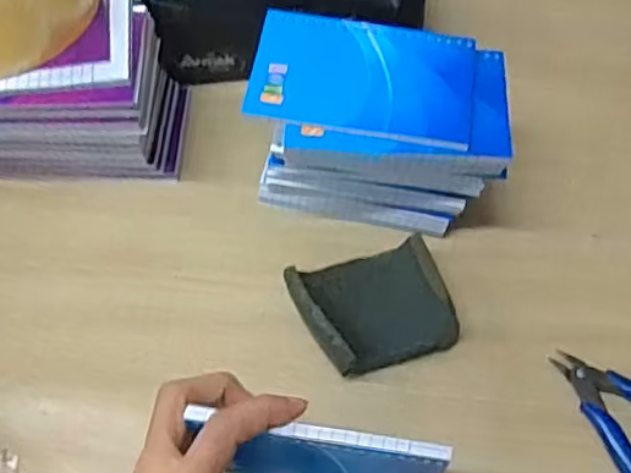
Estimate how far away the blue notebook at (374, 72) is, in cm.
40.6
